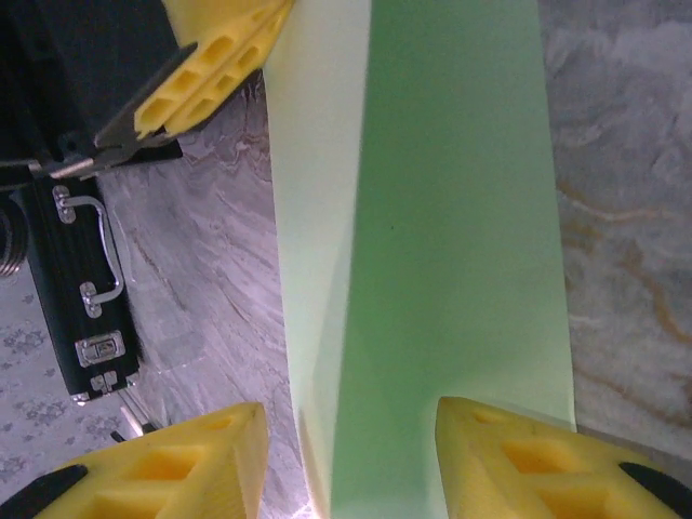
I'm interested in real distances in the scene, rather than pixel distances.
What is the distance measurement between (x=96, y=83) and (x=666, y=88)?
0.395 feet

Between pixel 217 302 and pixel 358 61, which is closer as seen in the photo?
pixel 358 61

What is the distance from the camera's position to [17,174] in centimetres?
12.4

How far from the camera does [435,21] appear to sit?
0.302 ft

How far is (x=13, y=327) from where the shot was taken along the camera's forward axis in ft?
1.93

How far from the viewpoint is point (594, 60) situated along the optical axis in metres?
0.07

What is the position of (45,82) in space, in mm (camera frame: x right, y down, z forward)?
(-85, -50, 118)

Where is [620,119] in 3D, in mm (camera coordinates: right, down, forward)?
(47, -24, 71)

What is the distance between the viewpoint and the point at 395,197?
11.3cm

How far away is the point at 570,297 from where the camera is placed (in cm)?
8.5

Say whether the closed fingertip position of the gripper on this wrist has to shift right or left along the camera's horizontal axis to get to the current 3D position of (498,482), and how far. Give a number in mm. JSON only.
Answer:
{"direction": "right", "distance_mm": 20}

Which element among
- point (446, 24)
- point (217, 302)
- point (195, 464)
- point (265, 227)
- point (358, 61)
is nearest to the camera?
point (195, 464)

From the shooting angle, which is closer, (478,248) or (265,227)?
(478,248)

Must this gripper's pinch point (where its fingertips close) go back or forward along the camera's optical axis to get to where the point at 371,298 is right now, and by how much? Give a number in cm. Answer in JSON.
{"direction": "forward", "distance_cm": 3.7}

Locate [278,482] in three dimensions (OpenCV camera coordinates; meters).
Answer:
(-0.038, 0.124, 0.233)

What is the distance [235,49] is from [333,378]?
115mm

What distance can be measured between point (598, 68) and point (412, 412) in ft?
0.33

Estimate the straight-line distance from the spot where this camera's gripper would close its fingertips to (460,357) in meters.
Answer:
0.03

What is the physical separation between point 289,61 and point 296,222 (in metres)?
0.05

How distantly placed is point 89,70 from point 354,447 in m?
0.15

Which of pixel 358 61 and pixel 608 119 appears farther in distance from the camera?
pixel 358 61

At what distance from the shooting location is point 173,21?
99 millimetres

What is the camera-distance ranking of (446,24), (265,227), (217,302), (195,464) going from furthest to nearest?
(217,302), (265,227), (446,24), (195,464)

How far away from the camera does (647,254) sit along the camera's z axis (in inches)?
2.87

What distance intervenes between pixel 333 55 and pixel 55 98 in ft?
0.26

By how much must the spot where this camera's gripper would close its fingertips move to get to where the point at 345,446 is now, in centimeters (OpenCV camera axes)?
(-0.2, 3.7, 7.0)

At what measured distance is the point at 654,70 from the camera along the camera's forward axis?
6.6cm
